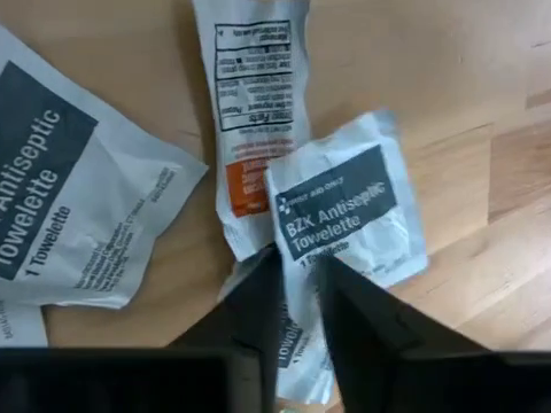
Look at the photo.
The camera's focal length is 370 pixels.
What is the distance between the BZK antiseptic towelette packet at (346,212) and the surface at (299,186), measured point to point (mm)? approximately 17 millimetres
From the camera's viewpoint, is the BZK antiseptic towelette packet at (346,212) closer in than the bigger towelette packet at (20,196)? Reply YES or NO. NO
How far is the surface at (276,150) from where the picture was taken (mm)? approximately 95 millimetres
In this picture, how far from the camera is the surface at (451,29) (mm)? approximately 118 millimetres
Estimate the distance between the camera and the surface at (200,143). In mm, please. approximately 88 millimetres
